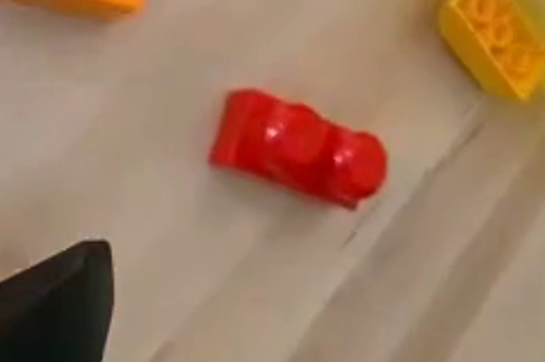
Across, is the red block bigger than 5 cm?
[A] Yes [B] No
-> [B] No
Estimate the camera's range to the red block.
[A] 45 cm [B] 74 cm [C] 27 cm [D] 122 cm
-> [C] 27 cm
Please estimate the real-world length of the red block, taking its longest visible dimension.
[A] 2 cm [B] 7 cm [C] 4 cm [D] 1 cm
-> [B] 7 cm
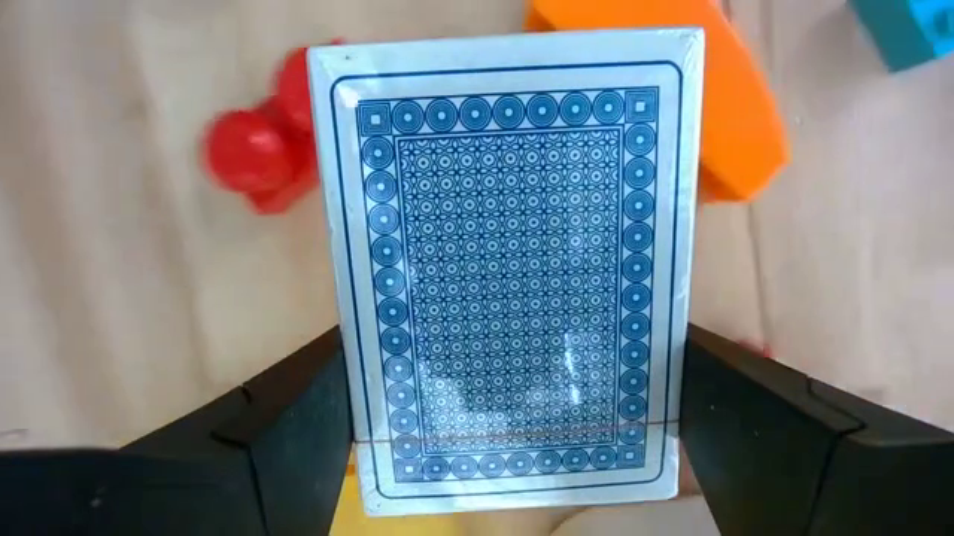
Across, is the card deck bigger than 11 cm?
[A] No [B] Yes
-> [A] No
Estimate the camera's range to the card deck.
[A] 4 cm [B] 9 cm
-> [B] 9 cm
